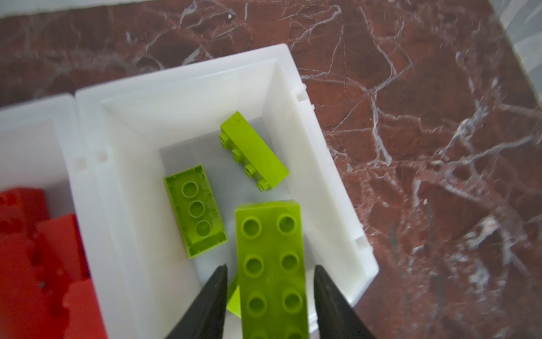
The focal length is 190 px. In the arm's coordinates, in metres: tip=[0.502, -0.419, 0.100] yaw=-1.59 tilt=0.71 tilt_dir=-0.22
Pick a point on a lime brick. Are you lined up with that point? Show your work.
Lime brick: at (270, 237)
Spot straight below the gripper: (268, 278)
Gap right in the image ≈ -0.002 m
Gap up in the image ≈ 0.020 m
Image right, in the arm's axes = (cos(yaw), sin(yaw)) = (cos(-1.59), sin(-1.59)) = (-0.019, -1.000)
Image up, in the arm's axes = (-sin(yaw), cos(yaw)) = (1.000, -0.019)
Move = gap right × image right + gap up × image up = -0.002 × (-0.019, -1.000) + 0.020 × (1.000, -0.019) = (0.020, 0.002) m
Goal = tip + move = (0.502, -0.419) + (0.020, 0.002) = (0.522, -0.417) m
Length of the move = √(0.020² + 0.002²) = 0.02010 m
Lined up (within 0.02 m)? 0.02010 ≥ 0.02, so no
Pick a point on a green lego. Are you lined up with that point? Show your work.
Green lego: at (253, 153)
Spot straight below the gripper: (268, 278)
Gap right in the image ≈ -0.004 m
Gap up in the image ≈ 0.074 m
Image right, in the arm's axes = (cos(yaw), sin(yaw)) = (cos(-1.59), sin(-1.59)) = (-0.019, -1.000)
Image up, in the arm's axes = (-sin(yaw), cos(yaw)) = (1.000, -0.019)
Move = gap right × image right + gap up × image up = -0.004 × (-0.019, -1.000) + 0.074 × (1.000, -0.019) = (0.074, 0.003) m
Goal = tip + move = (0.502, -0.419) + (0.074, 0.003) = (0.576, -0.416) m
Length of the move = √(0.074² + 0.003²) = 0.074 m
Lined up (within 0.02 m)? 0.074 ≥ 0.02, so no
